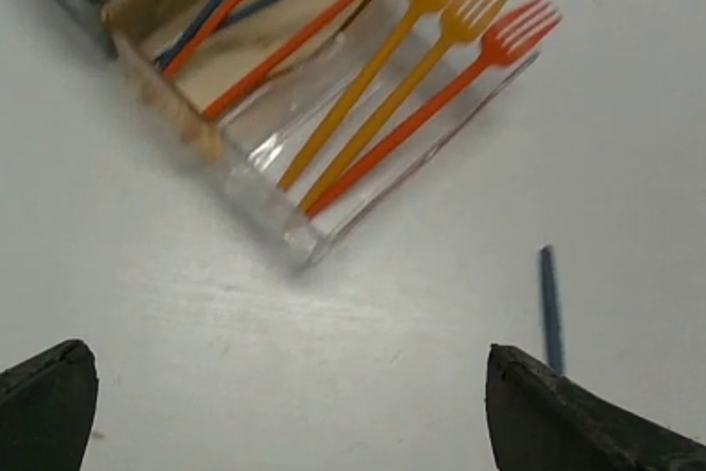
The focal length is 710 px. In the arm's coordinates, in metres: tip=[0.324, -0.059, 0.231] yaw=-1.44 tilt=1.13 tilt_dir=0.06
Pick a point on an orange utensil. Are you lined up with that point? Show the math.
Orange utensil: at (518, 31)
Where the gripper would land, going straight down: (235, 416)
Error right in the image ≈ 0.138 m
Error up in the image ≈ 0.197 m
Image right, in the arm's axes = (cos(yaw), sin(yaw)) = (cos(-1.44), sin(-1.44)) = (0.130, -0.991)
Image up, in the arm's axes = (-sin(yaw), cos(yaw)) = (0.991, 0.130)
Move = error right · image right + error up · image up = 0.138 · (0.130, -0.991) + 0.197 · (0.991, 0.130) = (0.213, -0.111) m
Target = tip + move = (0.324, -0.059) + (0.213, -0.111) = (0.537, -0.170) m
Length of the move = √(0.213² + (-0.111)²) = 0.240 m
Lined up (within 0.02 m)? 0.240 ≥ 0.02, so no
